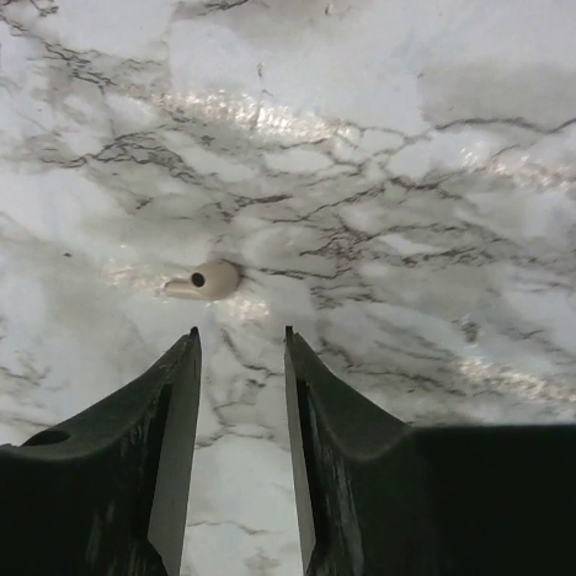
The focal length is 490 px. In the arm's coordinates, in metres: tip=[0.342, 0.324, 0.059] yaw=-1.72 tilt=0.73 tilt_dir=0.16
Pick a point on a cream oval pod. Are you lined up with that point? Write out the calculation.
Cream oval pod: pixel (213, 281)
Spot straight below the gripper: (274, 314)
Offset right in the image ≈ -0.020 m
Offset up in the image ≈ 0.015 m
Image right, in the arm's axes = (cos(yaw), sin(yaw)) = (cos(-1.72), sin(-1.72)) = (-0.149, -0.989)
Image up, in the arm's axes = (-sin(yaw), cos(yaw)) = (0.989, -0.149)
Move = offset right × image right + offset up × image up = -0.020 × (-0.149, -0.989) + 0.015 × (0.989, -0.149) = (0.018, 0.018) m
Goal = tip + move = (0.342, 0.324) + (0.018, 0.018) = (0.360, 0.342) m
Distance to move = √(0.018² + 0.018²) = 0.025 m
Lined up (within 0.02 m)? 0.025 ≥ 0.02, so no
